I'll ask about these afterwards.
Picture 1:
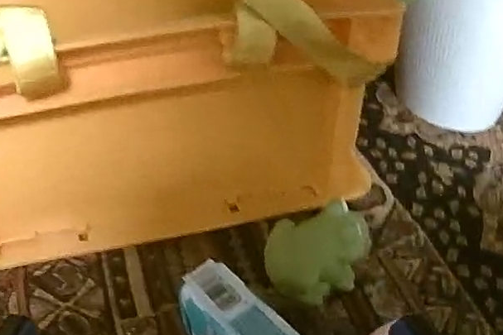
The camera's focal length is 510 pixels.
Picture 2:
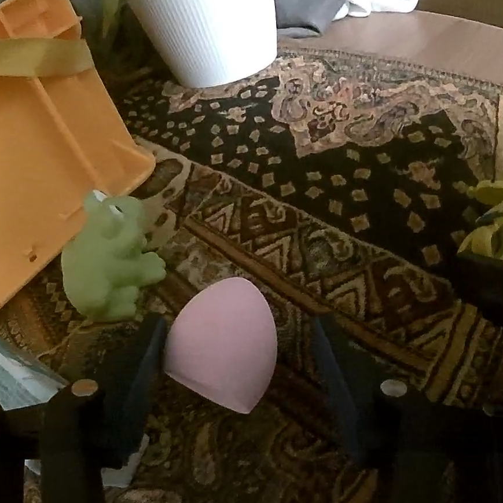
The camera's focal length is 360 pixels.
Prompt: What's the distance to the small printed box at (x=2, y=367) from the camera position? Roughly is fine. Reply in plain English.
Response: It's roughly 9cm from the lens.

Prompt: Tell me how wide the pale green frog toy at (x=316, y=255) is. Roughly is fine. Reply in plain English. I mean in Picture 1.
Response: 6cm or so.

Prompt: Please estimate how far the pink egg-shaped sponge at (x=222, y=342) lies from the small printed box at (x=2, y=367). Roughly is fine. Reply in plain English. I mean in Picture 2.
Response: Around 8cm, point to point.

